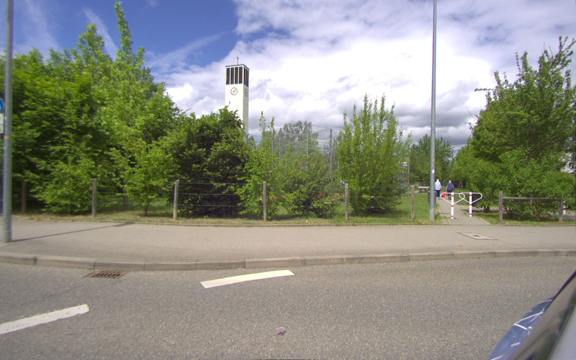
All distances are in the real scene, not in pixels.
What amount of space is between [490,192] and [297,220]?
391 inches

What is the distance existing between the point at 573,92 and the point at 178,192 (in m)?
13.6

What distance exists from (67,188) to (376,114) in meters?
9.67

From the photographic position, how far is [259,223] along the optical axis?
7890mm

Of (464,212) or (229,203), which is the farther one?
(464,212)

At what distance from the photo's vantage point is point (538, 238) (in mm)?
7095

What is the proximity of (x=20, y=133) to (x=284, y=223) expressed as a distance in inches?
310

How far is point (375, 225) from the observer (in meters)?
8.27

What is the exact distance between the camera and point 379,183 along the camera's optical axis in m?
9.84

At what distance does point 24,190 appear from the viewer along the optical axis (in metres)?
8.93

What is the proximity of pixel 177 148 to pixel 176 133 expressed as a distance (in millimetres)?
578

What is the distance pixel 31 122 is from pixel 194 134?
5186mm

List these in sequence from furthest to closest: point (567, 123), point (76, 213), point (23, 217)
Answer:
point (567, 123) → point (76, 213) → point (23, 217)

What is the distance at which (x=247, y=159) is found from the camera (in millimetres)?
8993

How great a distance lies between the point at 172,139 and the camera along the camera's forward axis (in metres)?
8.37

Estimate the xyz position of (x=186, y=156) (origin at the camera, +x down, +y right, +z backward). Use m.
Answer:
(-0.55, -2.74, -8.36)

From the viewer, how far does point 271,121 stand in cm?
877

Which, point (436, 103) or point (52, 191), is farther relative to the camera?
point (436, 103)

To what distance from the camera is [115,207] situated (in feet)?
35.8

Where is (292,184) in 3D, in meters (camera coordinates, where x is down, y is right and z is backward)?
(0.26, 0.26, -9.72)

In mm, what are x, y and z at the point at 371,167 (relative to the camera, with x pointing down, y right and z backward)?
(-268, 2775, -9490)

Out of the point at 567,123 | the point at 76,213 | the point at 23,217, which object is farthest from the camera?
the point at 567,123
